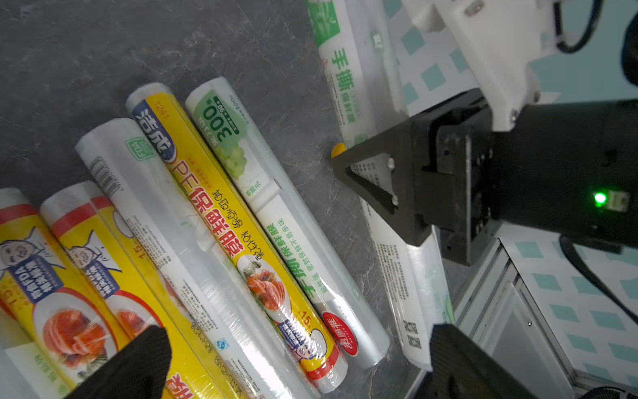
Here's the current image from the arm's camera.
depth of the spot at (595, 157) 4.5 inches
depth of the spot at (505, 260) 19.7 inches
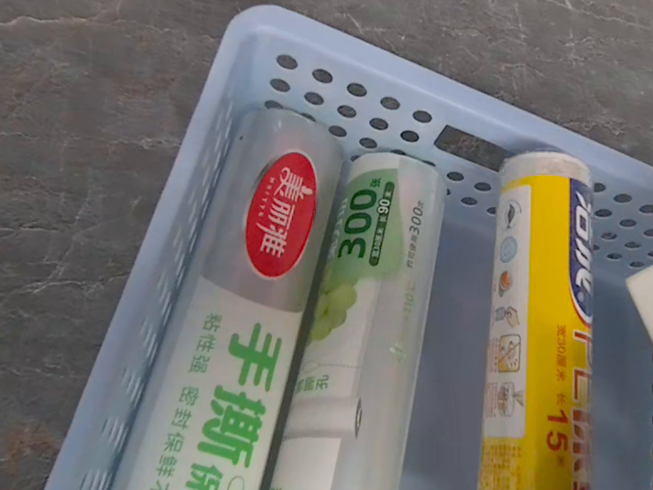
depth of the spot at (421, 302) 10.3 inches
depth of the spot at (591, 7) 16.0 inches
